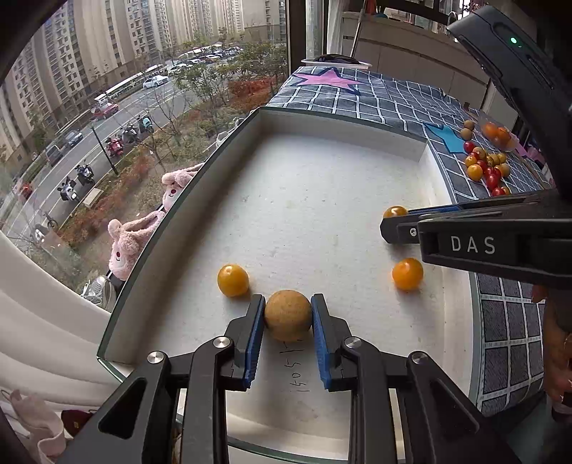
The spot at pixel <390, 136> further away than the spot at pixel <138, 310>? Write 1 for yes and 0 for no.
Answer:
1
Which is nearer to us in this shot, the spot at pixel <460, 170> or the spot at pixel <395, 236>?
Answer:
The spot at pixel <395, 236>
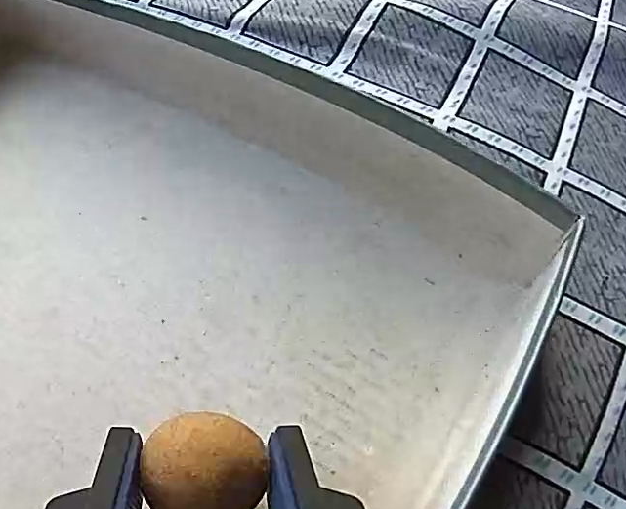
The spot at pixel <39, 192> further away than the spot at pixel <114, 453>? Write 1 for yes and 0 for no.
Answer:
1
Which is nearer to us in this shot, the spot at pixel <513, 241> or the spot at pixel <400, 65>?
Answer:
The spot at pixel <513, 241>
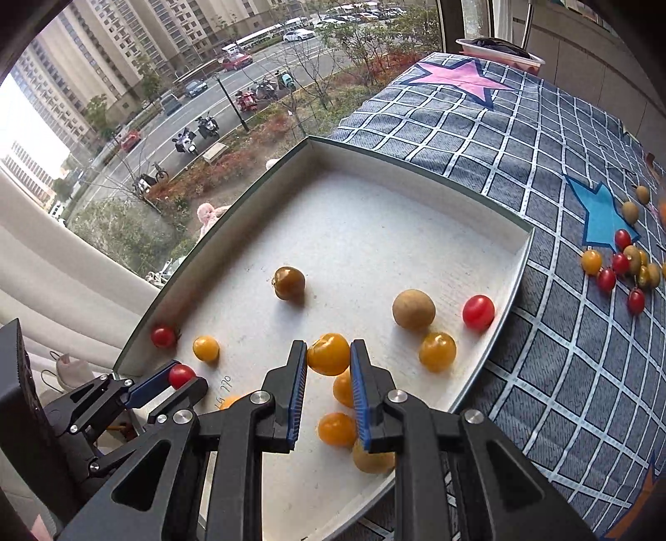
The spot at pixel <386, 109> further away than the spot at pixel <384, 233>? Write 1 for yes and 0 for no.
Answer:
1
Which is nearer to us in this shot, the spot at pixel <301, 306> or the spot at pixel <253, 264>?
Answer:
The spot at pixel <301, 306>
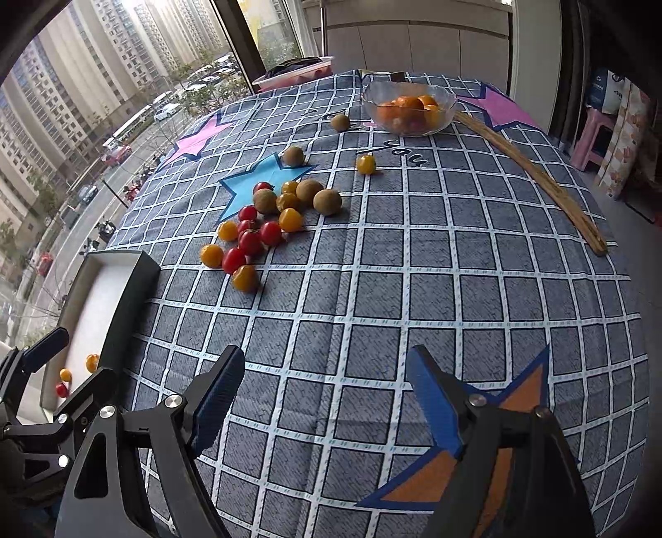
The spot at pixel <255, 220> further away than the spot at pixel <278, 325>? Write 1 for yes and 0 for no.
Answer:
1
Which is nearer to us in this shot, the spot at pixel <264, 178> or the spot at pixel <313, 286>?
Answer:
The spot at pixel <313, 286>
